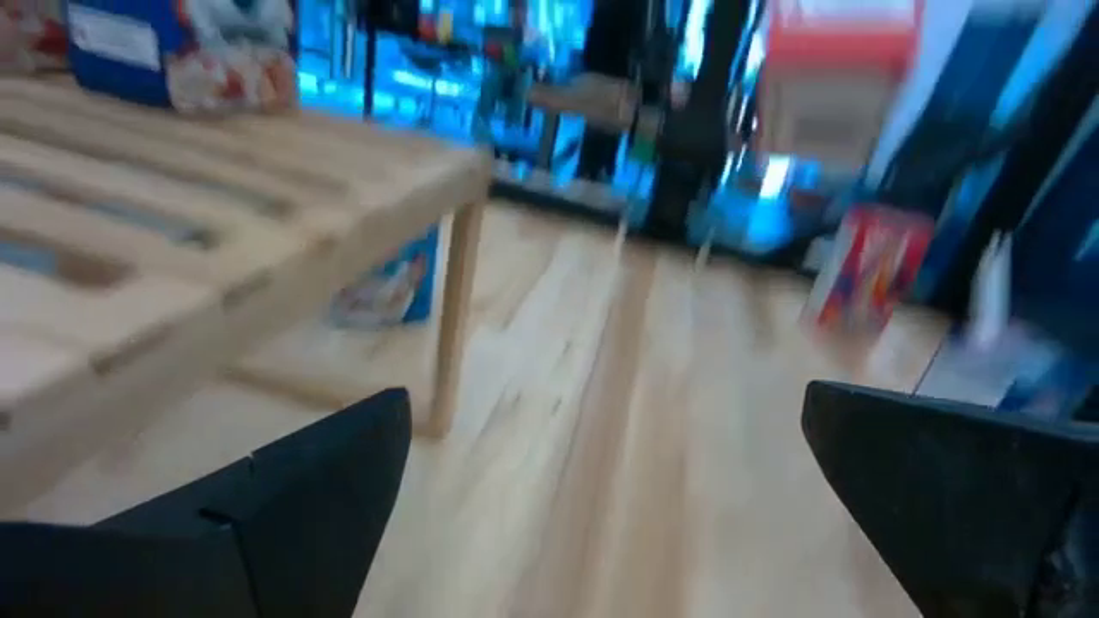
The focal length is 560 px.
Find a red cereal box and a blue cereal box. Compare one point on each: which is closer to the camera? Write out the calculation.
Red cereal box: pixel (883, 239), depth ≈ 56.3 cm
Blue cereal box: pixel (193, 57), depth ≈ 19.8 cm
Depths: 19.8 < 56.3
Answer: blue cereal box
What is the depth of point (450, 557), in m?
0.27
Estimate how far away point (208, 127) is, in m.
0.21
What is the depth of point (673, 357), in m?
0.48
